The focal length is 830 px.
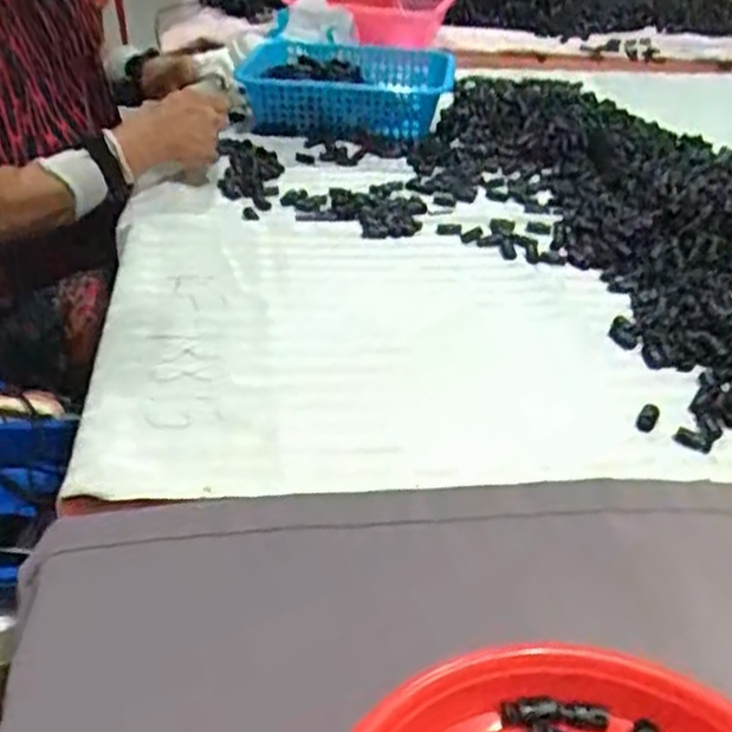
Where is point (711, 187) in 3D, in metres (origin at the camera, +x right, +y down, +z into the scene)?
(0.396, -0.205, 0.950)

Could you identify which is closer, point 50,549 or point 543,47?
point 50,549

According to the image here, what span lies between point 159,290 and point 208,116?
27.9 cm

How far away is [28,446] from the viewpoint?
1001mm

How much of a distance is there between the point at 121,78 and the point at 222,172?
0.280 m

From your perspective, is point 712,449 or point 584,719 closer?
point 584,719

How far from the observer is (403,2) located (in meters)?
1.572

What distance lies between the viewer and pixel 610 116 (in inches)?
45.31

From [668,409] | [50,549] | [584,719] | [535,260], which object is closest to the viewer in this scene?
[584,719]

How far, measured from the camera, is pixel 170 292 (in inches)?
30.47

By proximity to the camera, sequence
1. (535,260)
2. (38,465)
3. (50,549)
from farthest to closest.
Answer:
(38,465)
(535,260)
(50,549)

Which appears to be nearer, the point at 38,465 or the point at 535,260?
the point at 535,260

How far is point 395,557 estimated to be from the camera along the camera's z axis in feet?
1.843

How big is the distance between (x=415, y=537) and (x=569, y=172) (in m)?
0.643

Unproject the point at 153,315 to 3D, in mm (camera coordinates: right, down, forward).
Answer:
(-191, -46, 741)

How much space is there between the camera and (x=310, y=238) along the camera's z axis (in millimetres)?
903

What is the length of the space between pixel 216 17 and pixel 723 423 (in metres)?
1.358

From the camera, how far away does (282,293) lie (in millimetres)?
803

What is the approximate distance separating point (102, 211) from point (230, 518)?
0.545 meters

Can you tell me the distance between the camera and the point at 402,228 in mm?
918

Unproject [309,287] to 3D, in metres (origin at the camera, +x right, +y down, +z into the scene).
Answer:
(-0.056, -0.077, 0.817)

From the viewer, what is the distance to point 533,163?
1.075 m

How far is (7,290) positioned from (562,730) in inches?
33.58
